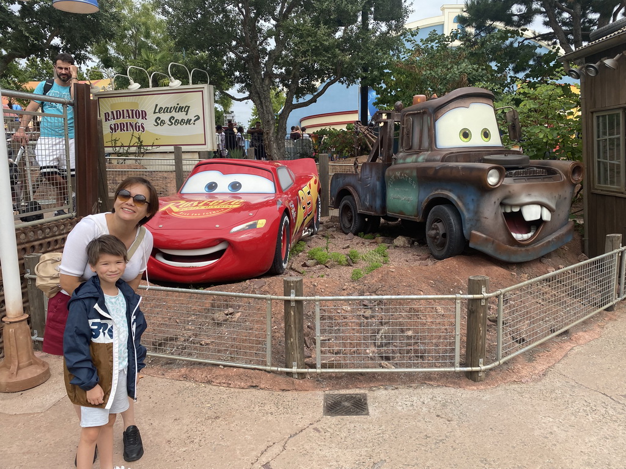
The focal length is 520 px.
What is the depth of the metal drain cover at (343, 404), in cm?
362.1
